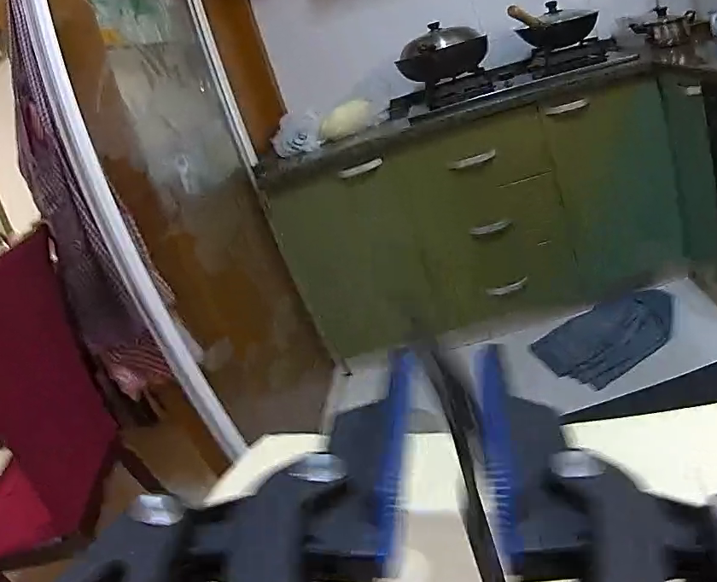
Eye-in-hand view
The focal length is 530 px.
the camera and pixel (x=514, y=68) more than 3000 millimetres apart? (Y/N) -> N.
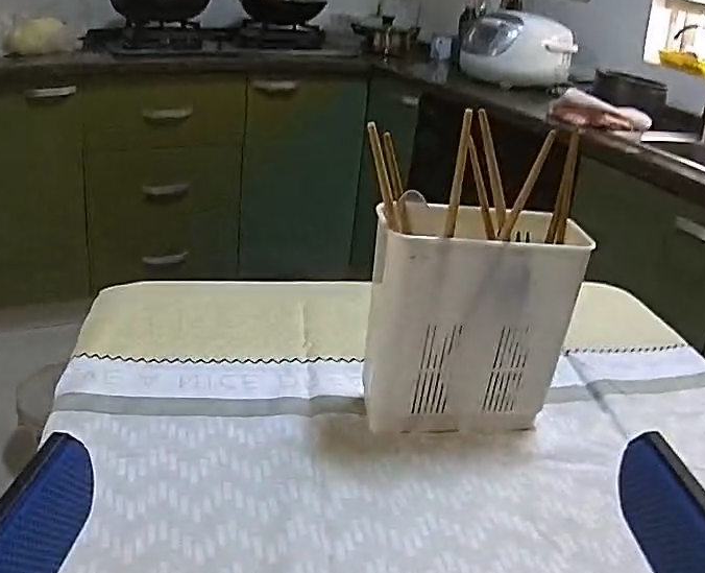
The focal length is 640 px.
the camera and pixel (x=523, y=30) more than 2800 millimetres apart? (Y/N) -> N.
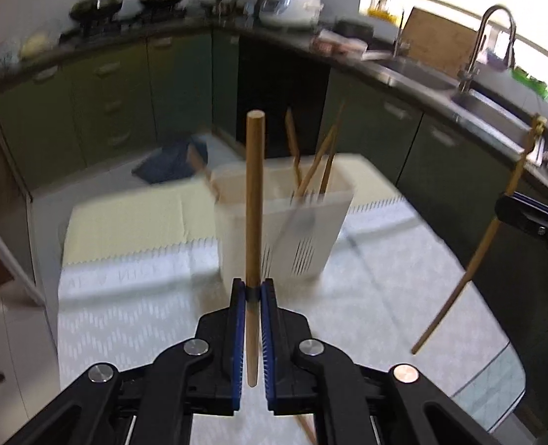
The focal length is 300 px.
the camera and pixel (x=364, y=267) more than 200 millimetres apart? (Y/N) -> Y.
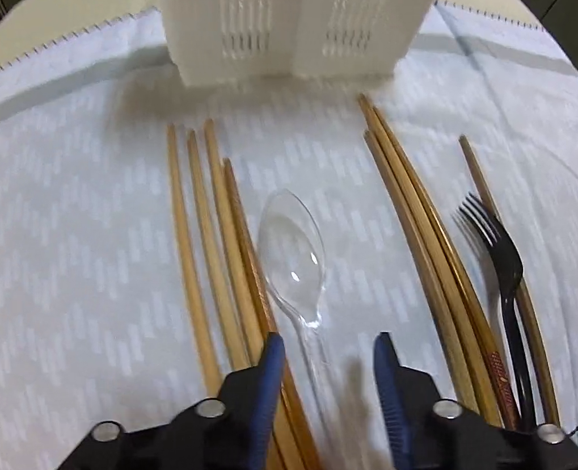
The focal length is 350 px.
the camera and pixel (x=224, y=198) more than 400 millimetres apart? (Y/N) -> N.
